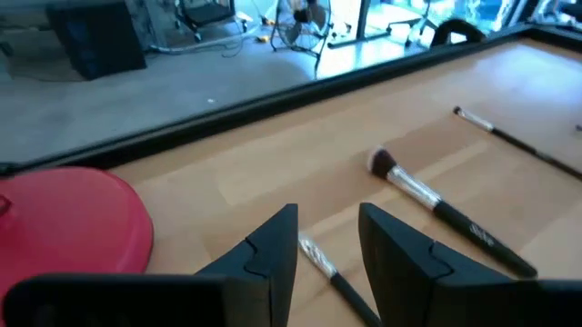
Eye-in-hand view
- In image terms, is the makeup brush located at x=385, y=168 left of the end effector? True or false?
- false
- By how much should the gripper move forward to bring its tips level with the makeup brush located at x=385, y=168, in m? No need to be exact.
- 0.15 m
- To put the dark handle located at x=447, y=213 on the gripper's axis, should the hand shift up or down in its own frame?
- down
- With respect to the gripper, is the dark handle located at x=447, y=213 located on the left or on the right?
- right
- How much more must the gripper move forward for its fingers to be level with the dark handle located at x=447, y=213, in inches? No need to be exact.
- 4 in
